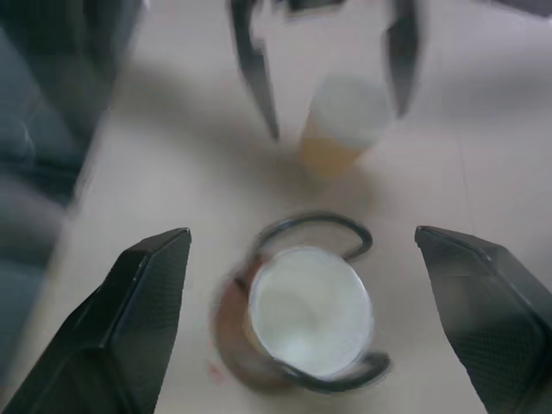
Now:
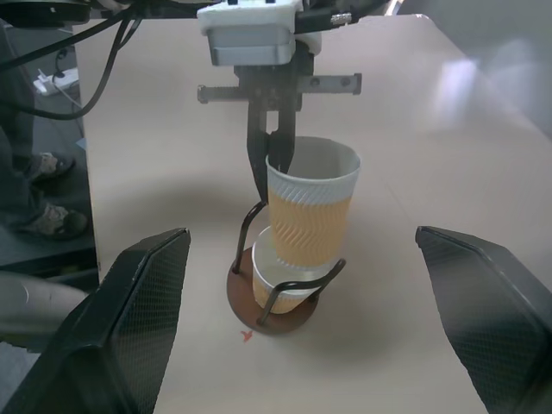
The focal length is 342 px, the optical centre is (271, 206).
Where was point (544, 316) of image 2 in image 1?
on the gripper
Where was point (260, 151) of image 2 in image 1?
moved
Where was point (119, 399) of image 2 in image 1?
on the gripper
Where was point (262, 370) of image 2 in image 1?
out of view
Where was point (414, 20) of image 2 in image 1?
out of view
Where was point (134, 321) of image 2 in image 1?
on the gripper
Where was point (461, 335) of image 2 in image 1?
on the gripper
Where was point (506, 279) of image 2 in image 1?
on the gripper
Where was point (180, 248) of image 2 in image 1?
on the gripper
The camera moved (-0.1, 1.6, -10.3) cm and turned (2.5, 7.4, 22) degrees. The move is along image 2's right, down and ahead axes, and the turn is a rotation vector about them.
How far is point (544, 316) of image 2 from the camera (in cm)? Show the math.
In image 1: it moves with the camera, so can't triangulate
Depth by eye ~ 5.9 cm
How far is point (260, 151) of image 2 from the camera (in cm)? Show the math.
In image 1: it moved, so can't triangulate
Depth by eye ~ 24.2 cm
